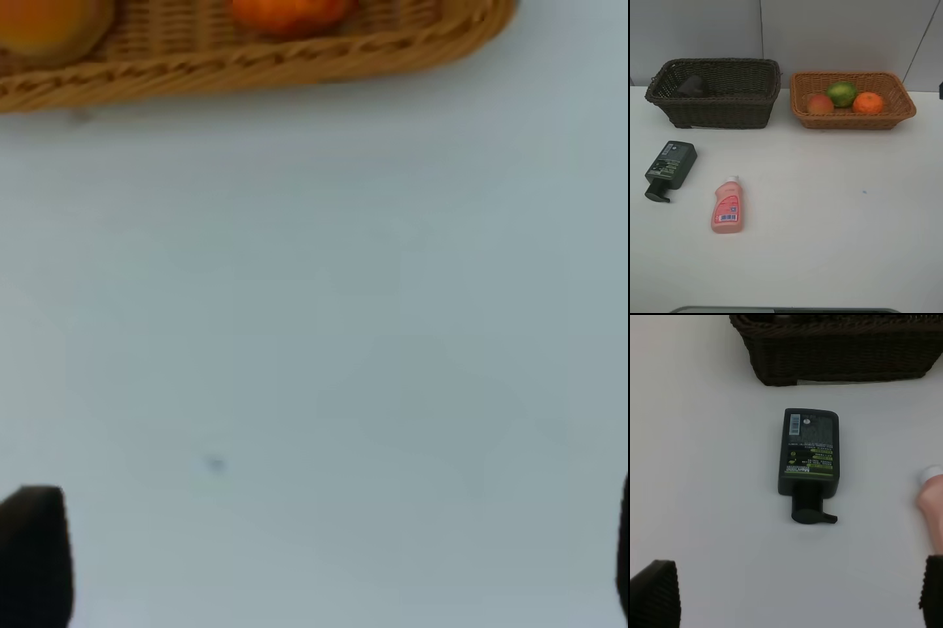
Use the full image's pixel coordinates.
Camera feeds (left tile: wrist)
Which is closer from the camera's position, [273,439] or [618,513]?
[618,513]

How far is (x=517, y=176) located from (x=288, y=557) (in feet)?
0.692

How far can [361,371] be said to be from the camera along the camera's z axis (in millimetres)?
376

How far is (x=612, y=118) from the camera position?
381mm

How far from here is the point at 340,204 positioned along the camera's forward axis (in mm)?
391

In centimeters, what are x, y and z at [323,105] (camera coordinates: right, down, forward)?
(0.5, -10.5, 40.0)

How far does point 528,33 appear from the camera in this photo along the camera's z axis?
39.3cm

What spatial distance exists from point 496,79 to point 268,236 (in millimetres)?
136

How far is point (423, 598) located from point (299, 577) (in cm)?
5.6

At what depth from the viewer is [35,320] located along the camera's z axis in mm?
400

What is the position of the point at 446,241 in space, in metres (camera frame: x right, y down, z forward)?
(0.064, -0.035, 0.381)

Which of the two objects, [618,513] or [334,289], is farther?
[334,289]

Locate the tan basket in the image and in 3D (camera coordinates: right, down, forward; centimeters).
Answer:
(227, 72), at (-3.7, -10.2, 33.7)

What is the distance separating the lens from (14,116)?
1.378 feet

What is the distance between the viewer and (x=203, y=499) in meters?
0.374

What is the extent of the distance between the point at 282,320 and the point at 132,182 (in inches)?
4.21

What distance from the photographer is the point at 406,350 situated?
1.229ft

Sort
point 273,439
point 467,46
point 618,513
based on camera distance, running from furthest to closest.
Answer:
point 273,439
point 467,46
point 618,513
